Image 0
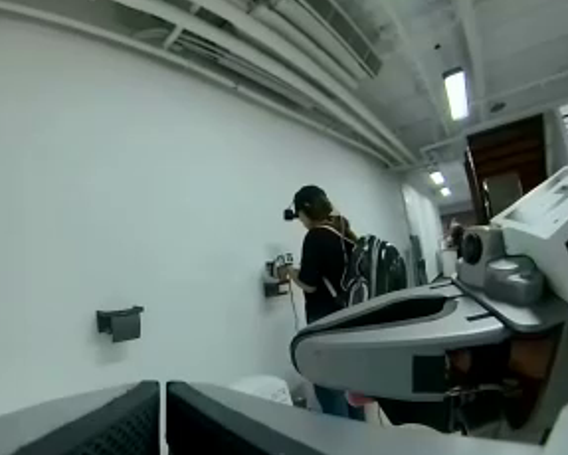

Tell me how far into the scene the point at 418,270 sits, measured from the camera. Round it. 17ft
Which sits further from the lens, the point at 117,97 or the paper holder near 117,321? the point at 117,97
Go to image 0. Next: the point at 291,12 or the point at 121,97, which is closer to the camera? the point at 121,97
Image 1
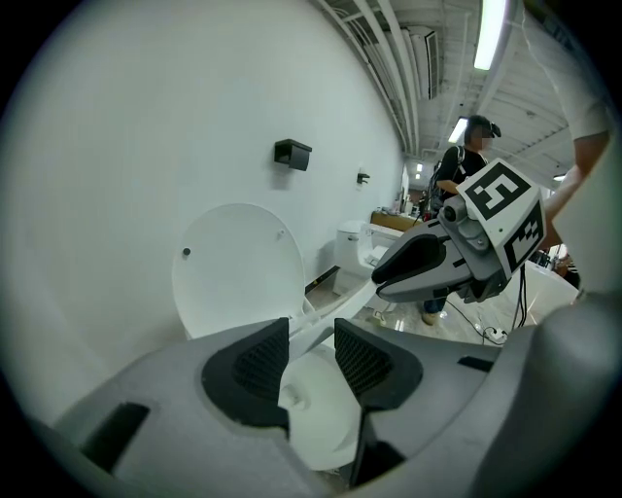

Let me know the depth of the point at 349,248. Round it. 4ft
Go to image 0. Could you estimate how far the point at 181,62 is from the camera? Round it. 5ft
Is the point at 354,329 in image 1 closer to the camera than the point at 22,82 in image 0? yes
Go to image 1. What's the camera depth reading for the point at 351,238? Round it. 3ft
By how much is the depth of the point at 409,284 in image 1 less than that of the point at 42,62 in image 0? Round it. 3ft
